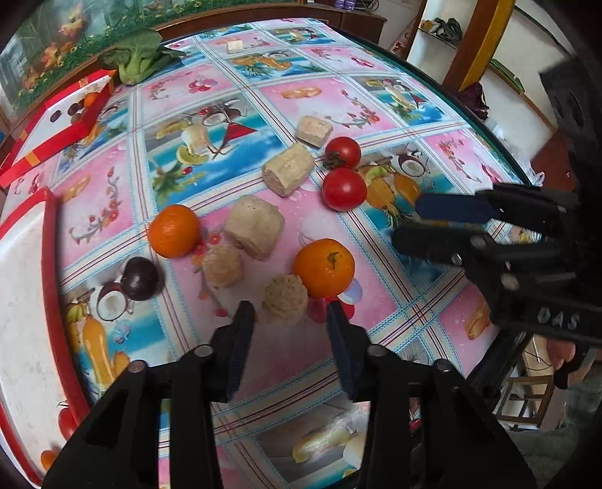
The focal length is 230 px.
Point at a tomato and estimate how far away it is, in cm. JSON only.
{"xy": [343, 187], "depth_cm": 14.9}
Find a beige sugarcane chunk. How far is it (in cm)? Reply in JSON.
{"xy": [254, 225], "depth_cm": 12.6}
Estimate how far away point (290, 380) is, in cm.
12.0
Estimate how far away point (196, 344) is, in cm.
12.5
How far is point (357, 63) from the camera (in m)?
0.304
